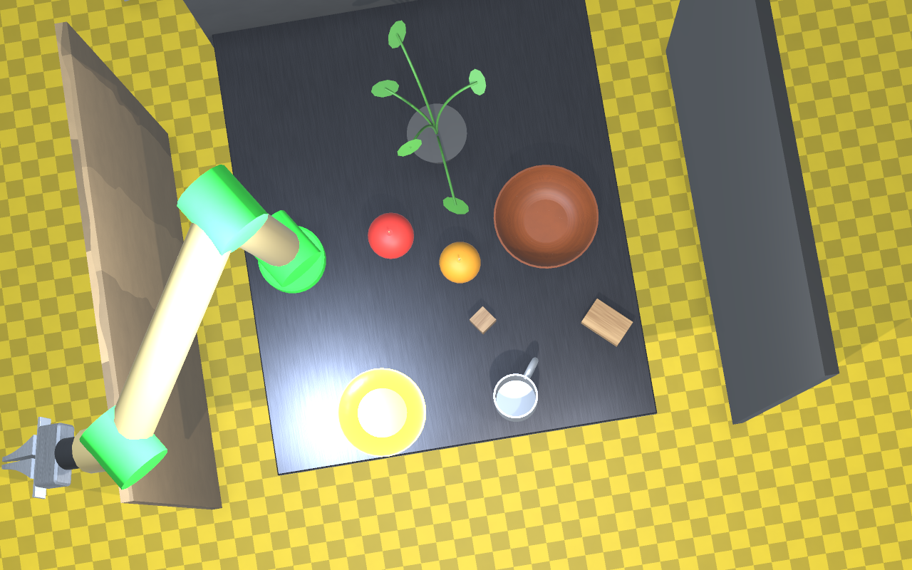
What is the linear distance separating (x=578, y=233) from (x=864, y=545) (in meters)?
1.075

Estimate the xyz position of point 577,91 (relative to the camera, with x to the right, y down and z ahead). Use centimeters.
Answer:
(19.8, -31.6, 322.9)

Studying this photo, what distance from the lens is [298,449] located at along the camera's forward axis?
3.173m

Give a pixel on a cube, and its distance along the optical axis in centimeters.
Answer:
(482, 320), 315.7 centimeters

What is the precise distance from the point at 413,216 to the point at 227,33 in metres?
0.434

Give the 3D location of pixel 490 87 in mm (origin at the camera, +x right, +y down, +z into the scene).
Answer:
(57, -322, 3235)

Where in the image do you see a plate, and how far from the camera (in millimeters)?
(381,412), 3171 millimeters

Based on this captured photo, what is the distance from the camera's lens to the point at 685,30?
3611 millimetres

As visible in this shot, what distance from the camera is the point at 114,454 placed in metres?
2.658

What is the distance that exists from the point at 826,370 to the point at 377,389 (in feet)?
2.622

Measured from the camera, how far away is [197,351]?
392.3 centimetres

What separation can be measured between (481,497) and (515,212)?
87.8 centimetres

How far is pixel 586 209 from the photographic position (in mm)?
3177

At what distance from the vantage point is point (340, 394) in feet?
10.437

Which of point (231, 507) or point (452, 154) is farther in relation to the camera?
point (231, 507)

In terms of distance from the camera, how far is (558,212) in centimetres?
320.1

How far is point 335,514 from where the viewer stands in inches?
153.48

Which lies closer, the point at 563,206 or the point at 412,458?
the point at 563,206
